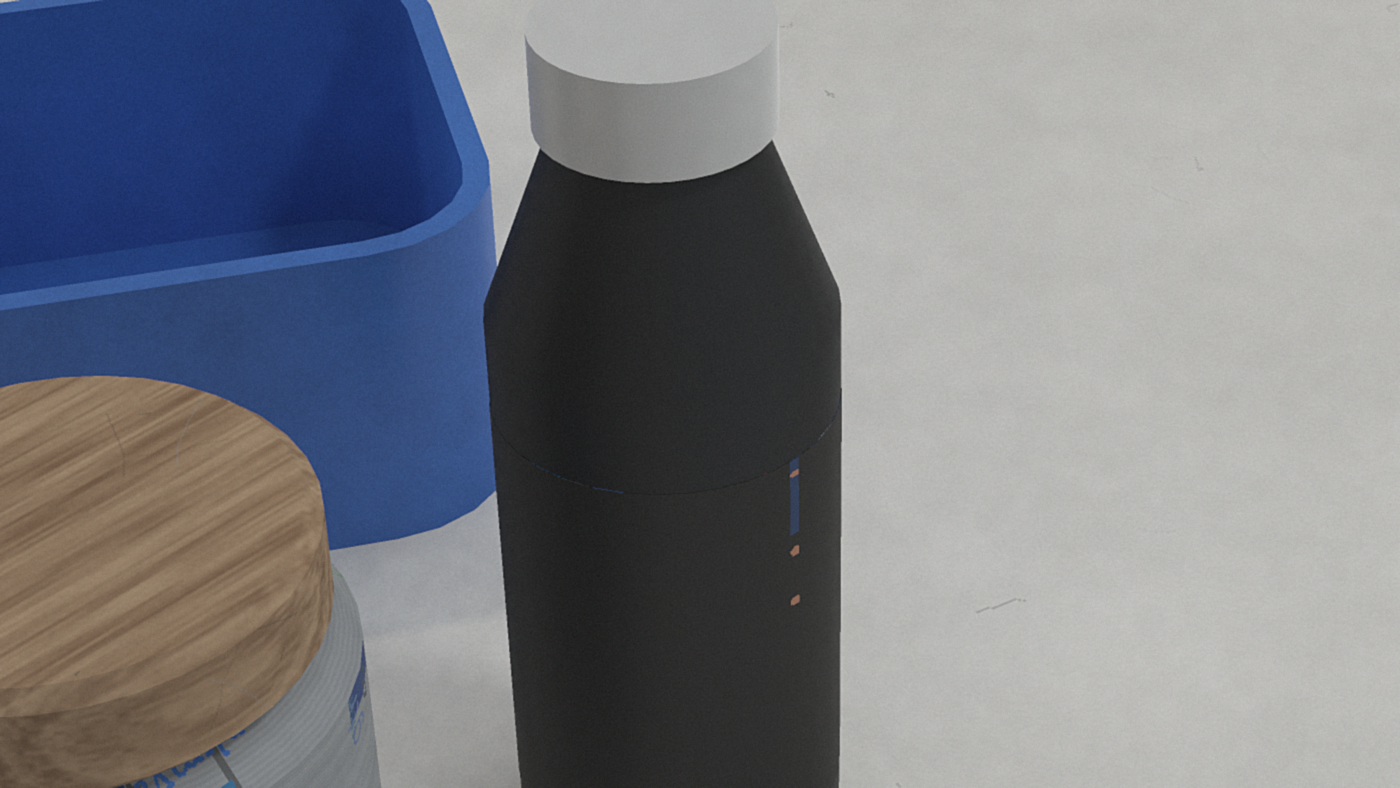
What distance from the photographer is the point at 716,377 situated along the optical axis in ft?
1.114

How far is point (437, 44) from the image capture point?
19.36 inches

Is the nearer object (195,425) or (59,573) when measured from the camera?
(59,573)

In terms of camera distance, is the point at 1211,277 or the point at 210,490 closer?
the point at 210,490

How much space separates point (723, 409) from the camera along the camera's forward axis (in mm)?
341

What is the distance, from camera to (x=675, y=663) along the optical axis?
362 millimetres

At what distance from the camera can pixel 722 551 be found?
1.159ft

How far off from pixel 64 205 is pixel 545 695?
0.197 meters

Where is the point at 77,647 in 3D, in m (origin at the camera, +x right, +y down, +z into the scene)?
(-0.063, 0.026, 0.287)

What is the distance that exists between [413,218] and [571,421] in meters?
0.198

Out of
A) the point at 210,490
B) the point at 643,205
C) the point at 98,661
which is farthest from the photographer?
the point at 643,205

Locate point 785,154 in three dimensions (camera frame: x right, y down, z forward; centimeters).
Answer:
(1.7, -4.8, 56.7)

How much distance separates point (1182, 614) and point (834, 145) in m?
0.157

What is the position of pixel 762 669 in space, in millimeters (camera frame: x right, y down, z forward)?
(8, 36, 367)

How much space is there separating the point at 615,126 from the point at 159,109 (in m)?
0.217

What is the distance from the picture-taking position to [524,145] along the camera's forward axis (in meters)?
0.572

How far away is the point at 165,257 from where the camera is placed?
535mm

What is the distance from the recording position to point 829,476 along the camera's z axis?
14.26 inches

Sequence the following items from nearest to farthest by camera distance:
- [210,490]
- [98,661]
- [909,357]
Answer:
[98,661]
[210,490]
[909,357]

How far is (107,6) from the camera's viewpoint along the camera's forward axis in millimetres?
509

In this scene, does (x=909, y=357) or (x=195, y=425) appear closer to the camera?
(x=195, y=425)
